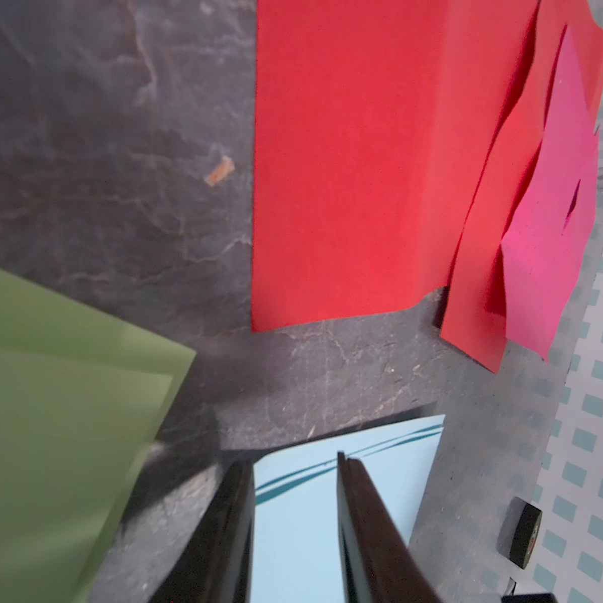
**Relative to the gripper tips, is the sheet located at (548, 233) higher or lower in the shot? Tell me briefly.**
In the shot, the sheet located at (548, 233) appears higher than the gripper tips.

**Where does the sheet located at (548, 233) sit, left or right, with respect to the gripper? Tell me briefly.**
Right, as far as I can tell.

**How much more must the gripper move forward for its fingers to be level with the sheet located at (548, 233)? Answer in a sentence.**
The sheet located at (548, 233) is 9in ahead.

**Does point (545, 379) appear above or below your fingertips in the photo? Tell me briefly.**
In the photo, point (545, 379) is above the fingertips.

